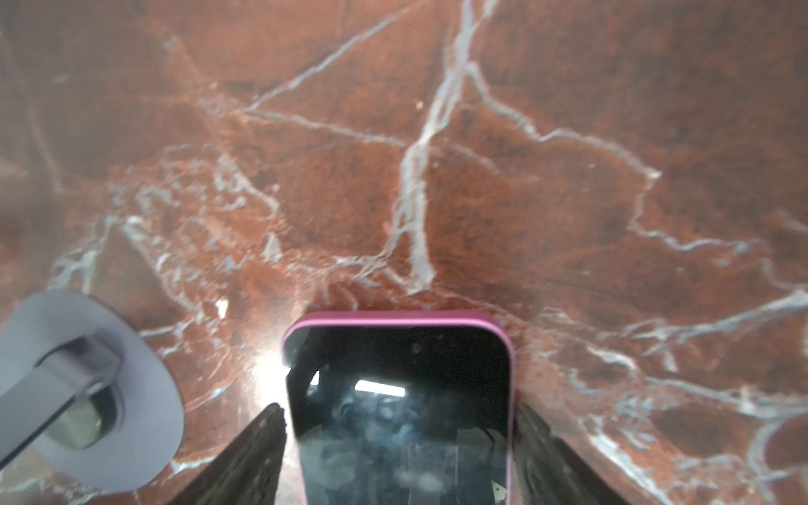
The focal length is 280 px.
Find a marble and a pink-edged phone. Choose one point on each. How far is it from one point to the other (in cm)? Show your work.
Marble: pixel (543, 163), depth ≈ 7.9 cm
Pink-edged phone: pixel (400, 383), depth ≈ 8.8 cm
Difference in the image plane ≈ 7.3 cm
Depth difference = 8.8 − 7.9 = 0.9 cm
Distance = √(difference in the image plane² + depth difference²) = √(7.3² + 0.9²) = 7.4 cm
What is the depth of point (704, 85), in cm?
7.1
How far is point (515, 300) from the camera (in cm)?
8.8
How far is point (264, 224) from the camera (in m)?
0.093
